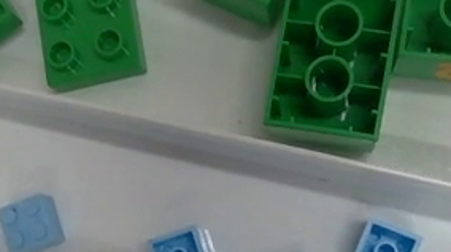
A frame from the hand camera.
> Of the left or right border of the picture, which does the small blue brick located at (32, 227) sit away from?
Right.
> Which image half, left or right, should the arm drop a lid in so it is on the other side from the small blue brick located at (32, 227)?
Right.
